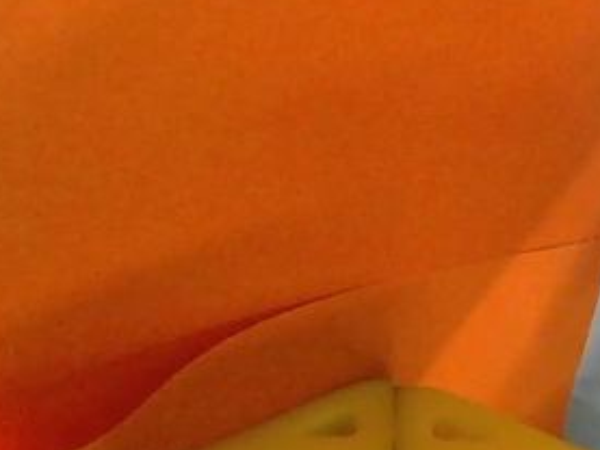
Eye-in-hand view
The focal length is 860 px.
Depth-wise, which is further back, the spot at pixel 390,83 or the spot at pixel 592,87? Answer: the spot at pixel 592,87
Which one's nearer, the spot at pixel 557,53 or the spot at pixel 269,109? Answer: the spot at pixel 269,109
Looking at this photo, what's the depth of the spot at pixel 295,297? Answer: 80 mm
distance camera the spot at pixel 549,89 Answer: 97 mm
